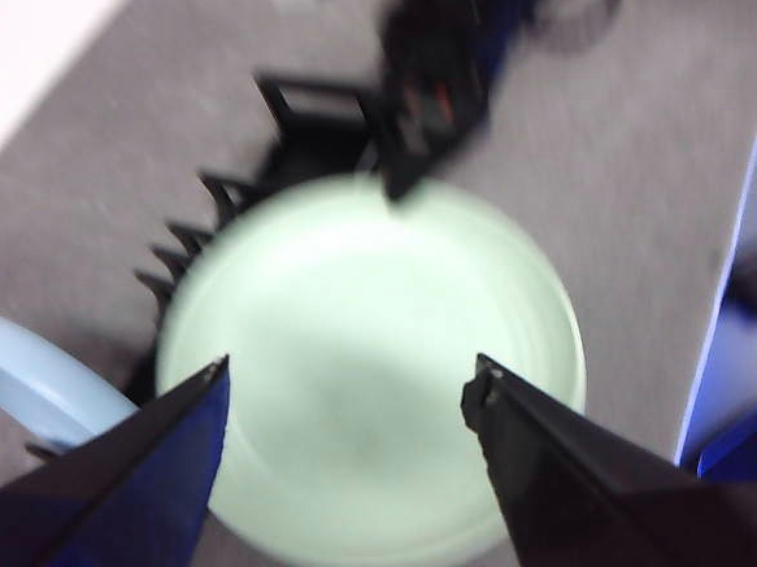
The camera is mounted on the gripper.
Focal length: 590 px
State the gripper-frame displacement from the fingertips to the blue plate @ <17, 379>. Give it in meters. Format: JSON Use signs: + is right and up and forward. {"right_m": -0.161, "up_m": -0.084, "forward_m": 0.132}
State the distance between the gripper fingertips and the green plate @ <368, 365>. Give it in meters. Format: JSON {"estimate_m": 0.197}
